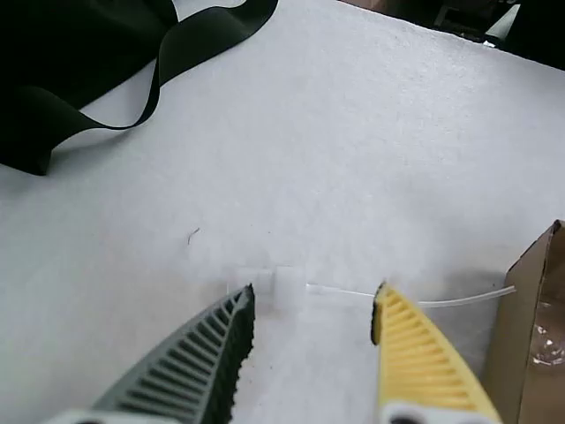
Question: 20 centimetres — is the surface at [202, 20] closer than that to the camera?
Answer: No

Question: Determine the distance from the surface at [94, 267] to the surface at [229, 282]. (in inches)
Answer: They're about 2.9 inches apart.

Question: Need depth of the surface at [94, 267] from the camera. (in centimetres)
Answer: It's roughly 22.0 centimetres from the lens.

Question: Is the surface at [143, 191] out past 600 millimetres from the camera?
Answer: No

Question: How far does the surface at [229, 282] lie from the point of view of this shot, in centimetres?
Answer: Close to 22.2 centimetres.

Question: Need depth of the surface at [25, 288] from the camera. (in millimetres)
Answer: It's 212 millimetres away.

